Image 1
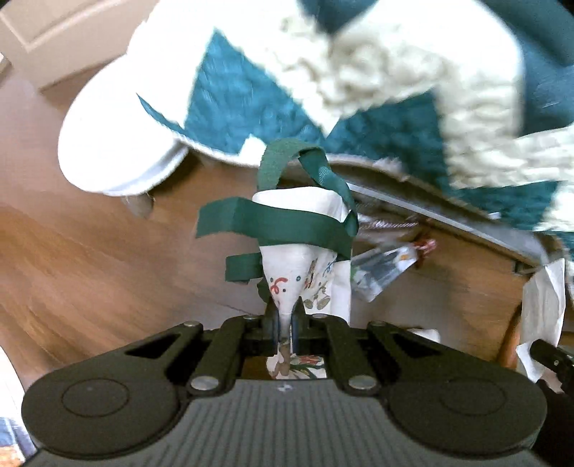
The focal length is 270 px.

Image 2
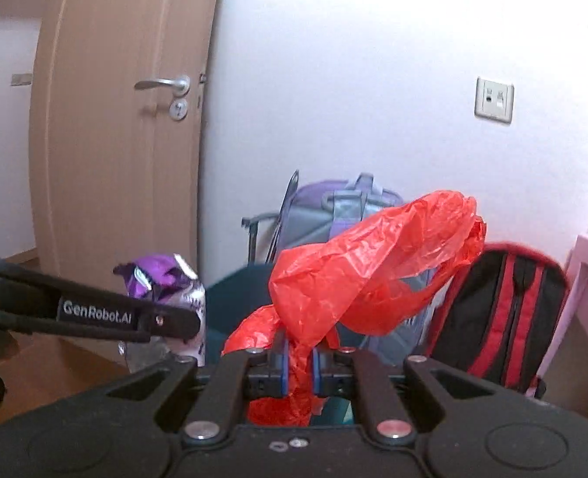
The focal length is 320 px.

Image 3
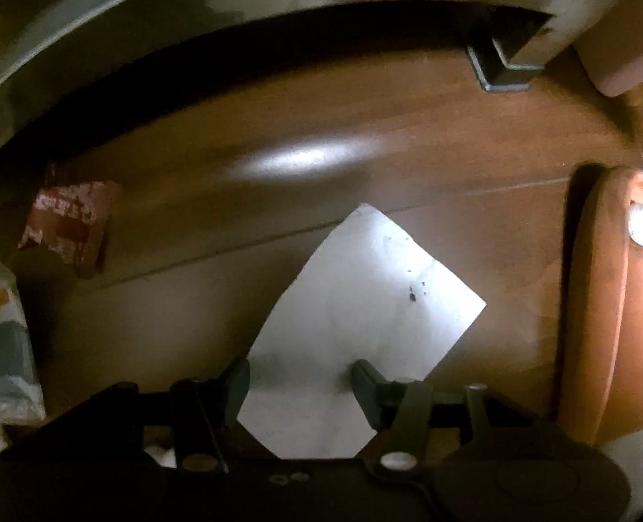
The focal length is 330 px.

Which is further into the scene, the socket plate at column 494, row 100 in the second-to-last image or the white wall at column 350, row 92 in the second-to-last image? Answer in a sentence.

The white wall is further away.

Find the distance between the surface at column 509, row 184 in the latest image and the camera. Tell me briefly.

16.2 cm, roughly.

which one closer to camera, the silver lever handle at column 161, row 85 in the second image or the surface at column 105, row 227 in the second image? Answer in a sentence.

The nearer one is the silver lever handle at column 161, row 85 in the second image.

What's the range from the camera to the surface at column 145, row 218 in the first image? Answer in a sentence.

It's roughly 47.1 cm from the lens.

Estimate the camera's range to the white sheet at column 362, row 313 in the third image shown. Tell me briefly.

Estimated at 16.3 cm.

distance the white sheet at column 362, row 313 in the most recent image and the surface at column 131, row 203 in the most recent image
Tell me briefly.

Approximately 13.8 cm.

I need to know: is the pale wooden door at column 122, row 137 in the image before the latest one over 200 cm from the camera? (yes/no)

no

